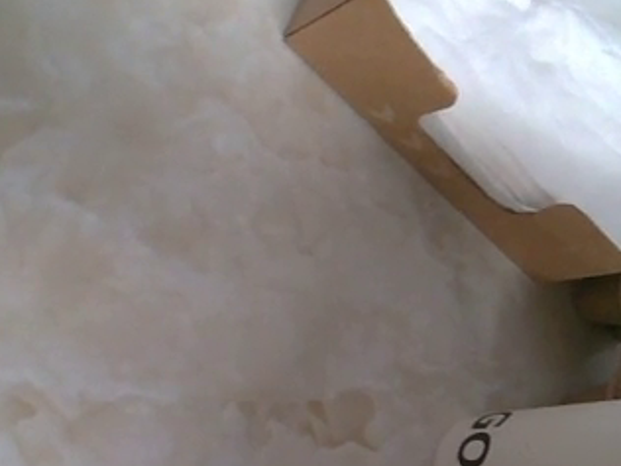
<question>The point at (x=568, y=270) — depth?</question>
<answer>Roughly 429 millimeters from the viewpoint.</answer>
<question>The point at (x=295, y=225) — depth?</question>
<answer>Roughly 345 millimeters from the viewpoint.</answer>
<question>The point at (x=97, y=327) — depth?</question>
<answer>Roughly 276 millimeters from the viewpoint.</answer>
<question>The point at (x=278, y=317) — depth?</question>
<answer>Roughly 330 millimeters from the viewpoint.</answer>
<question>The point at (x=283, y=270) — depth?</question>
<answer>Roughly 337 millimeters from the viewpoint.</answer>
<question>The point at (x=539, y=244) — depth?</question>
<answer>Roughly 418 millimeters from the viewpoint.</answer>
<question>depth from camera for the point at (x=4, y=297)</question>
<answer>256 millimeters, roughly.</answer>
